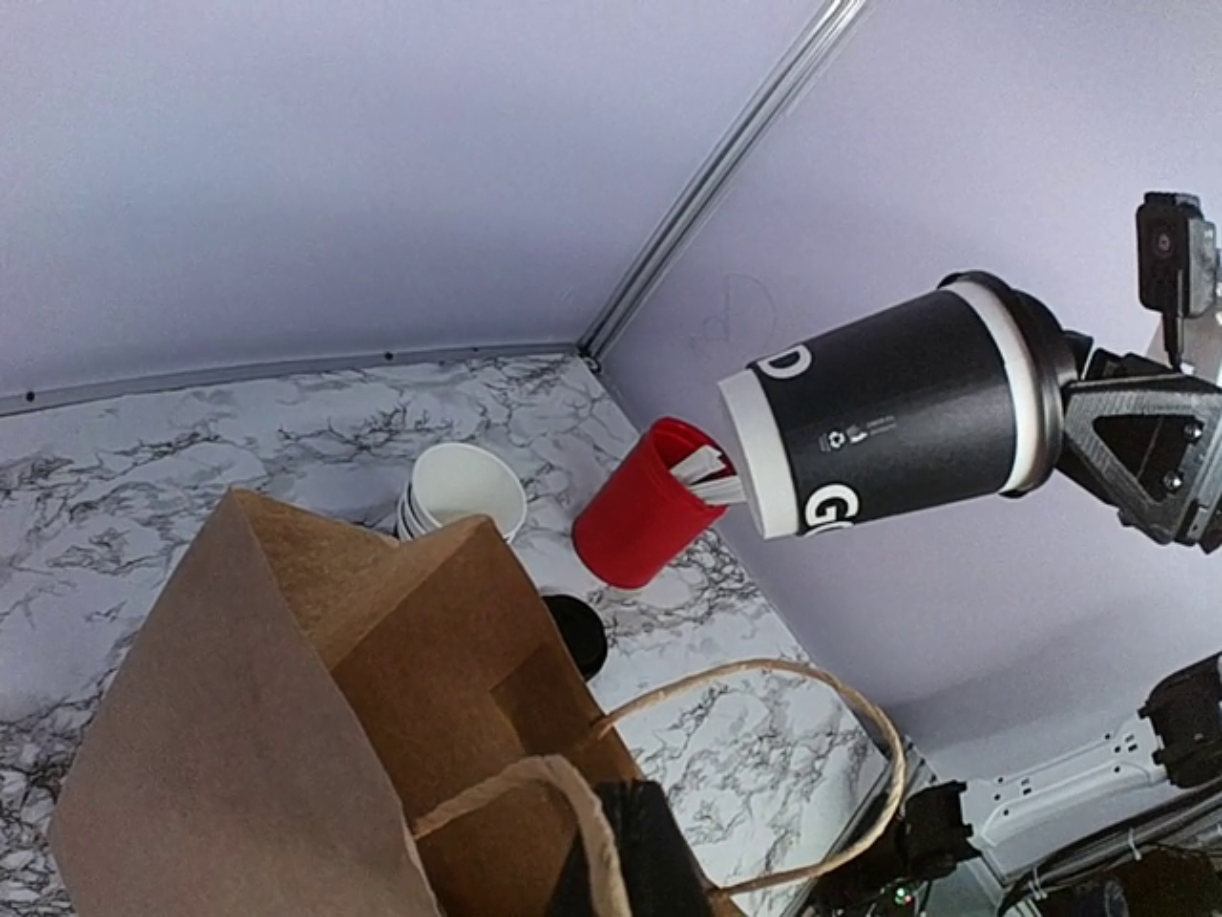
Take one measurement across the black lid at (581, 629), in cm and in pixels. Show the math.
Real span ≈ 7.3 cm
Opposite edges: (566, 597), (600, 669)
Span in pixels = √((600 - 566)² + (669 - 597)²) = 80 px
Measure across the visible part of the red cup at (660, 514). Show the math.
Real span ≈ 9.9 cm
Opposite edges: (616, 470), (689, 543)
Span in pixels = √((689 - 616)² + (543 - 470)²) = 103 px
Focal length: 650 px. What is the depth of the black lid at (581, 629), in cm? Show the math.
Distance = focal length × real span / span in pixels = 650 × 7.3 / 80 = 59.3 cm
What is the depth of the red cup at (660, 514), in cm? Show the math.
Distance = focal length × real span / span in pixels = 650 × 9.9 / 103 = 62.5 cm
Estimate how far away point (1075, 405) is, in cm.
18.3
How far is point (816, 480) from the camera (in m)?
0.192
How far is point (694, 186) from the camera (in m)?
0.806
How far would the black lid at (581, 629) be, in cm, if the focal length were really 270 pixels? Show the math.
Distance = focal length × real span / span in pixels = 270 × 7.3 / 80 = 24.6 cm
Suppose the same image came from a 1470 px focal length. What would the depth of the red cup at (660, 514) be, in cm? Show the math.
Distance = focal length × real span / span in pixels = 1470 × 9.9 / 103 = 141.3 cm
